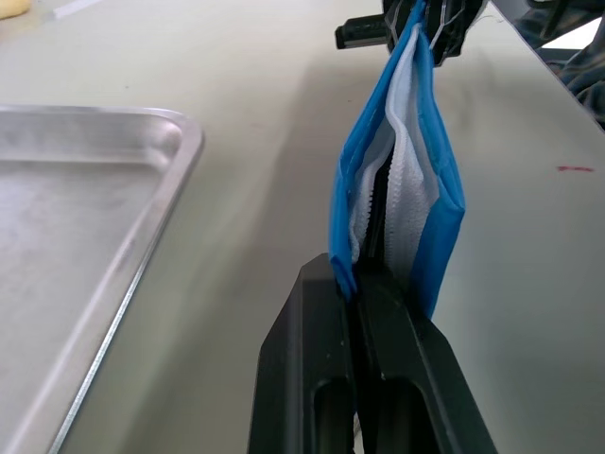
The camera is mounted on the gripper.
The estimated depth of the point at (427, 161) from the camera is 8 cm.
Depth-wise, of the point at (406, 142) and the point at (159, 209), the nearer is the point at (406, 142).
The picture puts the point at (348, 158) at a depth of 9 cm.
By my estimate, the point at (491, 124) is 27 cm from the camera.
The point at (371, 104) lies at roughly 9 cm from the camera.
Seen from the camera, the point at (472, 80) lies at a depth of 33 cm.
